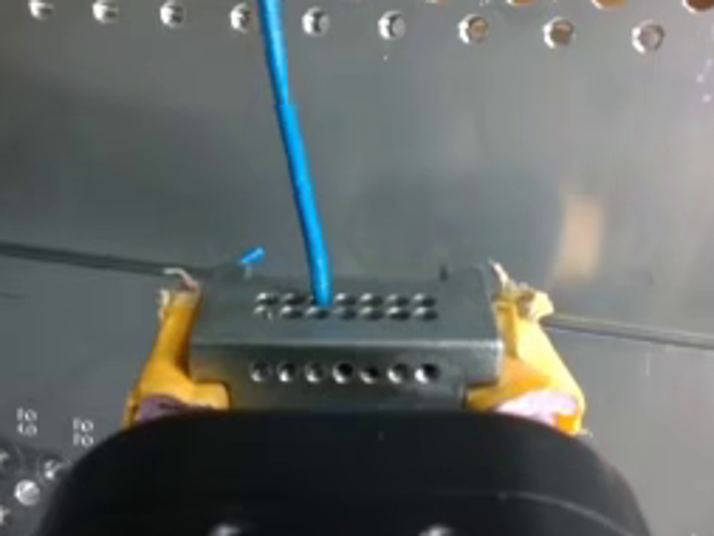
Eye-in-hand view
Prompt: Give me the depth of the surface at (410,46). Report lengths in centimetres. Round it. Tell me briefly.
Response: Close to 21cm.

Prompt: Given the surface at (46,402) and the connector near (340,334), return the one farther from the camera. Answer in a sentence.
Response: The surface at (46,402) sits farther back.

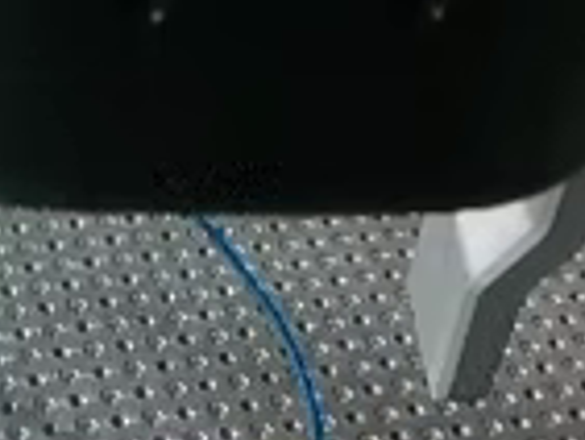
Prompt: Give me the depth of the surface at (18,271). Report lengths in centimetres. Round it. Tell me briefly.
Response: Close to 56cm.

